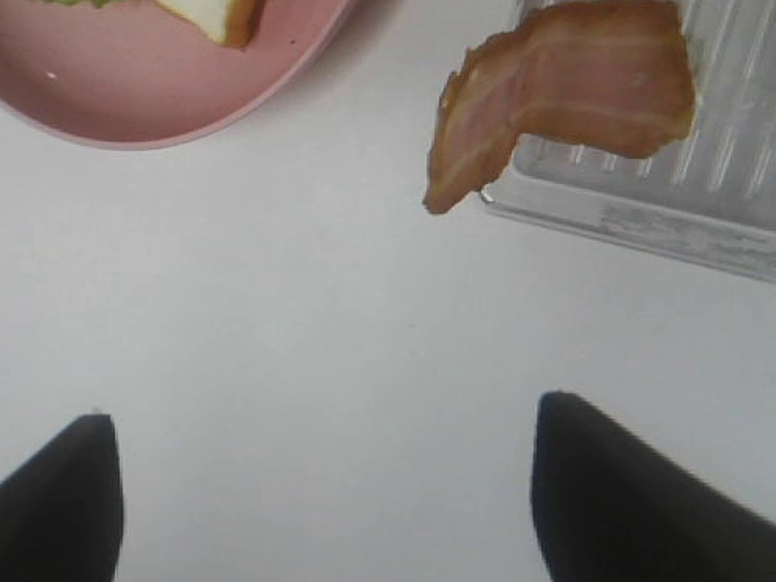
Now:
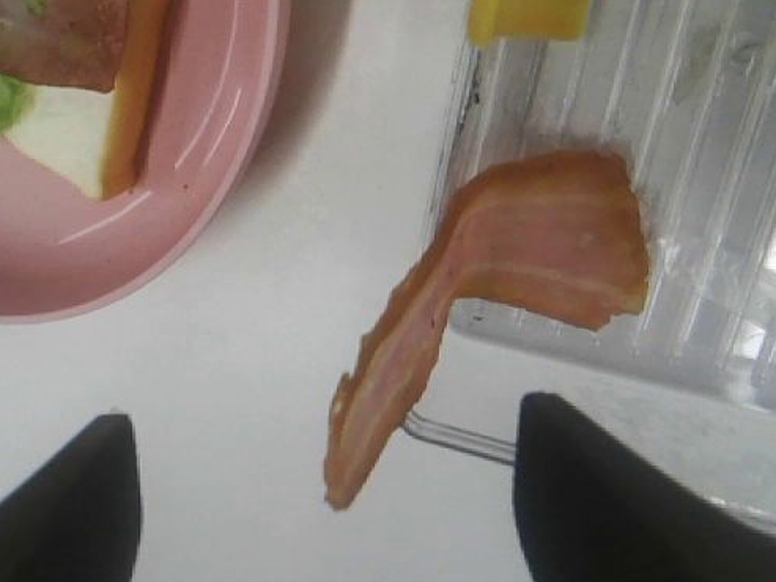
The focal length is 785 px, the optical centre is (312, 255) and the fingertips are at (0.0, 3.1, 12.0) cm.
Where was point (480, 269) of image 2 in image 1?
[547, 107]
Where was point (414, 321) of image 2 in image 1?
[497, 93]
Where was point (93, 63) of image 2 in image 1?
out of view
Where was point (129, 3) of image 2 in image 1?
out of view
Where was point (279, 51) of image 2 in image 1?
out of view
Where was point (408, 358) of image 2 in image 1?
[490, 128]
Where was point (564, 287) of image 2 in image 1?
[618, 122]
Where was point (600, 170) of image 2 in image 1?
[654, 14]
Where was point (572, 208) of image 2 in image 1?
[628, 50]
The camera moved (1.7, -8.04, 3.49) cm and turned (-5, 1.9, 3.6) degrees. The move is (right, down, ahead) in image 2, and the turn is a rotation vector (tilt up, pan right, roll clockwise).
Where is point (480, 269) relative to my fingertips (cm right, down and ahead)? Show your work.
Same point in image 1: (547, 107)
Lens distortion: small
Corrected for the turn = (547, 107) rotated by (5, -1.9, -3.6) degrees = (512, 22)
Disparity in y = 22 − 269 = -247 px
Pixels from centre = 22 − 255 = -233 px
Depth = (focal length × move down − pixels from centre × move ahead) ÷ disparity = (785 × (-8.04) − (-233) × 3.49) ÷ (-247) = (-6311.4 − (-813.17)) ÷ (-247) = -5498.23 ÷ (-247) = 22.3 cm
Right of the camera = (x − centre x) × depth ÷ focal length = (480 − 312) × 22.3 ÷ 785 = 4.8 cm
Down from the camera = (y − centre y) × depth ÷ focal length = (269 − 255) × 22.3 ÷ 785 = 0.4 cm
Offset = (right, down, depth) − fingertips = (4.8, 0.4, 22.3) − (0.0, 3.1, 12.0) = (4.8, -2.7, 10.3) cm
Between the fingers? no
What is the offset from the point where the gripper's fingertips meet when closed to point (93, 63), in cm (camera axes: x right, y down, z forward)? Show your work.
Same point in image 1: out of view, so can't triangulate
Depth ≈ 21.5 cm
Right of the camera = (x − centre x) × depth ÷ focal length = (93 − 312) × 21.5 ÷ 785 = -6.0 cm
Down from the camera = (y − centre y) × depth ÷ focal length = (63 − 255) × 21.5 ÷ 785 = -5.3 cm
Offset = (right, down, depth) − fingertips = (-6.0, -5.3, 21.5) − (0.0, 3.1, 12.0) = (-6.0, -8.4, 9.5) cm
Between the fingers? no
